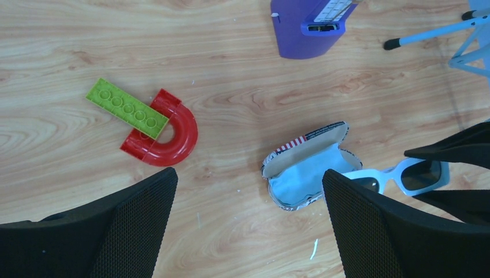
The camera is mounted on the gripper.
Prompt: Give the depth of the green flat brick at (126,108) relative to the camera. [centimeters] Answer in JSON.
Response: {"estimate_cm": 31.5}

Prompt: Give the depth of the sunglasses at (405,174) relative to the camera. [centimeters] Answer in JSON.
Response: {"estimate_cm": 26.9}

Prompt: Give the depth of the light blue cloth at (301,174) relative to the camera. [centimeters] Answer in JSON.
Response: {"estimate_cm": 39.5}

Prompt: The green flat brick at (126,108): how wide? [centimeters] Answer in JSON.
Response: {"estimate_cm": 3.1}

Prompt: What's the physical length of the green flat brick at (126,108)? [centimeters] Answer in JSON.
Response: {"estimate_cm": 9.7}

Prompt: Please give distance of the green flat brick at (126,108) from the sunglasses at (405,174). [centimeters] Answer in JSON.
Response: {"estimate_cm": 33.7}

